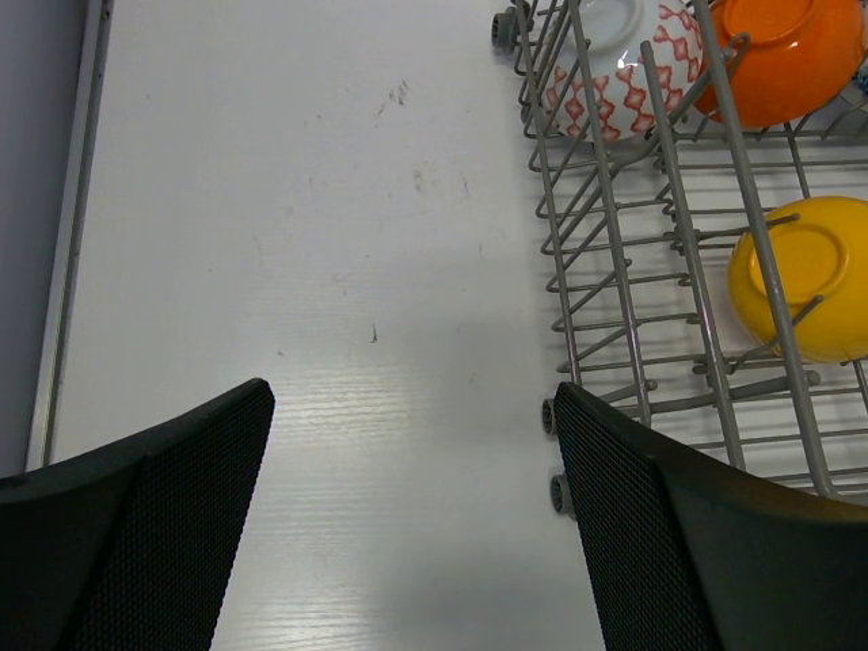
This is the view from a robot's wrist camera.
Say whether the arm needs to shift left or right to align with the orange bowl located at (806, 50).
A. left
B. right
B. right
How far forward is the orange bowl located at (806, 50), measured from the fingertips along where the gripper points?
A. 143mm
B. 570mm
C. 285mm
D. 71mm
C. 285mm
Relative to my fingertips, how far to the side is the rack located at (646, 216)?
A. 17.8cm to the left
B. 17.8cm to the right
B. 17.8cm to the right
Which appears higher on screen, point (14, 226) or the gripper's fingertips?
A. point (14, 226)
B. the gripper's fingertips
A. point (14, 226)
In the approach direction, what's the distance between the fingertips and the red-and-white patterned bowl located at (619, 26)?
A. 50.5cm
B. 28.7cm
B. 28.7cm
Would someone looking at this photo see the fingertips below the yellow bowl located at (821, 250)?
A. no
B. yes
B. yes
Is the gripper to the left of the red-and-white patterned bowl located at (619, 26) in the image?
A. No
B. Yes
B. Yes
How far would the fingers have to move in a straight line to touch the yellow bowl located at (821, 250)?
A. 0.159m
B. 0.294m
B. 0.294m
